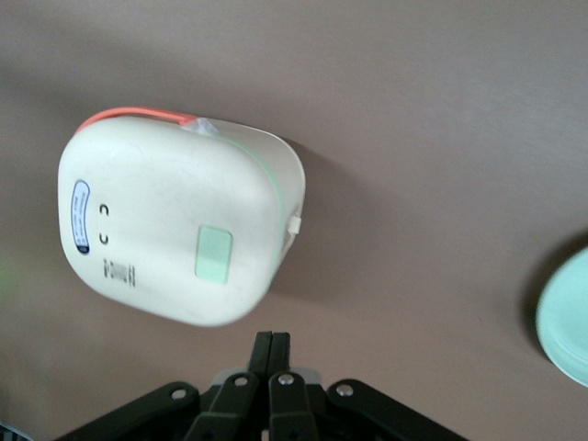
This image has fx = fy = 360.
the surface at column 396, row 310 range from camera	44.8 cm
the cooker at pixel column 175, row 225 distance from lens	26.4 cm
the surface at column 163, row 388 observed depth	10.3 cm
farther object (the surface at column 306, row 289 | the surface at column 473, row 38)	the surface at column 306, row 289
estimated depth of the surface at column 142, row 131	26.1 cm
camera range to the surface at column 568, row 43	33.2 cm
